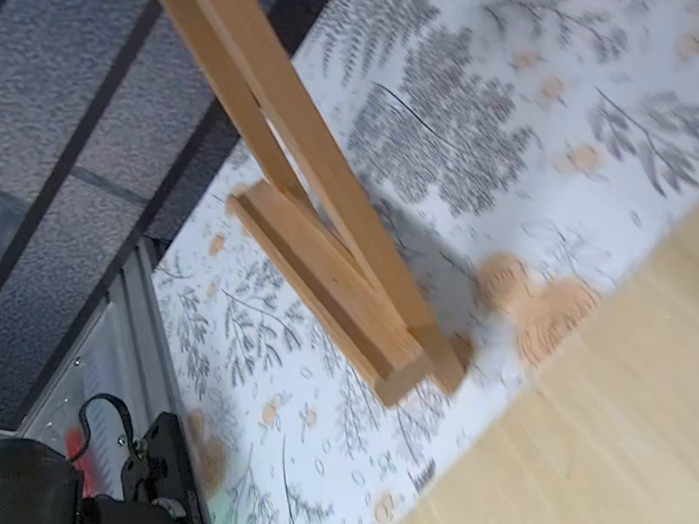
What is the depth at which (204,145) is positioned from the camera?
0.61 m

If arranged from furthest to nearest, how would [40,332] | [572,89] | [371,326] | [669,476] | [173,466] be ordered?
[40,332] > [173,466] > [572,89] > [371,326] > [669,476]

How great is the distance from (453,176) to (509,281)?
7.7 centimetres

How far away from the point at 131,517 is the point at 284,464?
3.97 inches

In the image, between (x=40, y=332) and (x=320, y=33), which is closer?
(x=320, y=33)

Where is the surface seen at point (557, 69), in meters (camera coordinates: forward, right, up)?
(0.316, 0.109, 0.092)

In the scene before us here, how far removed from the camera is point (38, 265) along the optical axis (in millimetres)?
610

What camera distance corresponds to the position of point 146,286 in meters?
0.60

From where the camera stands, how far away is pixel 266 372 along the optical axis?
1.342 ft

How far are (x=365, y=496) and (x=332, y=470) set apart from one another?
0.096ft

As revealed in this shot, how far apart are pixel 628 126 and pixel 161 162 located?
1.476ft

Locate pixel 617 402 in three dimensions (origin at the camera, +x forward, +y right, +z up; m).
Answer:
(0.230, 0.106, -0.052)

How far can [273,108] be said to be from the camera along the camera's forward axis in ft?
0.71

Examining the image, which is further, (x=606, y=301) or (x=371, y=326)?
(x=371, y=326)

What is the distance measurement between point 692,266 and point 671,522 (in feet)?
0.30

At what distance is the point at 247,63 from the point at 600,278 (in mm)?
165

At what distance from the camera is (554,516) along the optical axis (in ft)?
0.76

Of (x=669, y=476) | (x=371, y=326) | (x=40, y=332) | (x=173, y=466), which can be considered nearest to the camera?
(x=669, y=476)

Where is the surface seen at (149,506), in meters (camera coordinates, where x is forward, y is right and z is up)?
(0.394, -0.128, -0.148)

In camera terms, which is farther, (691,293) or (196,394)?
(196,394)

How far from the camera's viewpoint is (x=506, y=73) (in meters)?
0.34

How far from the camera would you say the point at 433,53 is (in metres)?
0.39

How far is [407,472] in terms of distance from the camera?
29.6 centimetres
